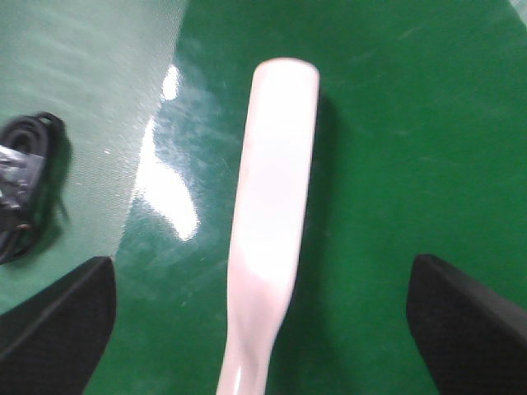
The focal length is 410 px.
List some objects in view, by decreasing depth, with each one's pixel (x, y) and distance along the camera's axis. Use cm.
- coiled black cable: [39, 134], 27.1 cm
- white plastic stick: [270, 205], 21.8 cm

